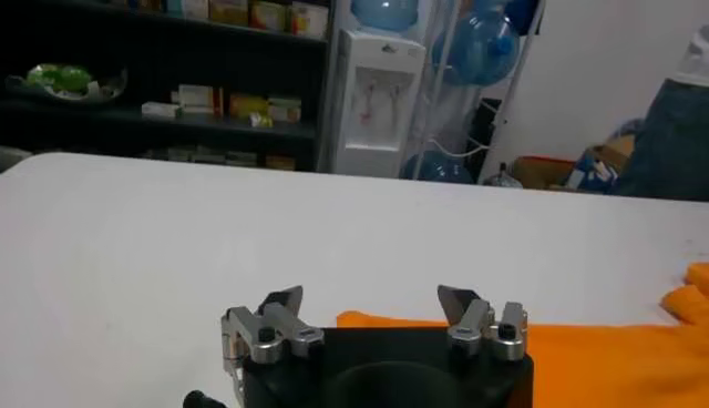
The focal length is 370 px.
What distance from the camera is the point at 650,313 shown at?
1.155ft

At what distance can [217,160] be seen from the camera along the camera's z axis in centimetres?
170.2

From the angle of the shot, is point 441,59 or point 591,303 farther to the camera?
point 441,59

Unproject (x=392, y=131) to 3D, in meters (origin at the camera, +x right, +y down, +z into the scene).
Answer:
(0.148, -0.322, 1.548)

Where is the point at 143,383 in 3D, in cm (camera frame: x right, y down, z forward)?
(-13.1, 10.7, 21.9)

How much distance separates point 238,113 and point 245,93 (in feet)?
0.359

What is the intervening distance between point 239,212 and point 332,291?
0.486ft

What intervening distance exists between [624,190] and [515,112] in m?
1.027

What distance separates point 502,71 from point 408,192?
46.10 inches

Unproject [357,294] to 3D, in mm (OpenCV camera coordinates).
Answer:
(-1, 74, 313)

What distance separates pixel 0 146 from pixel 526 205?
1.979m

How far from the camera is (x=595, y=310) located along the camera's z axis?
0.341m

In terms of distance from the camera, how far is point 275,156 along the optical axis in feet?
5.919

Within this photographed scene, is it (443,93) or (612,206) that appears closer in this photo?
(612,206)

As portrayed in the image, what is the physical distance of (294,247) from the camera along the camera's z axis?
0.354 metres

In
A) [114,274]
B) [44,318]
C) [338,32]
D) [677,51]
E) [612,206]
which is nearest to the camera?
[44,318]

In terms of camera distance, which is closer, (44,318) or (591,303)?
(44,318)

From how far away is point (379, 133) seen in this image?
1.544 metres

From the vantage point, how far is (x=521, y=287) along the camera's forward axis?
0.355 metres

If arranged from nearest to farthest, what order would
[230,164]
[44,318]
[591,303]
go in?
[44,318], [591,303], [230,164]

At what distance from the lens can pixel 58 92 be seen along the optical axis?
133.3 cm

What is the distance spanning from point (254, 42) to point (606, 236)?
5.061 feet

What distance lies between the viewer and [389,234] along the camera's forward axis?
0.400 meters
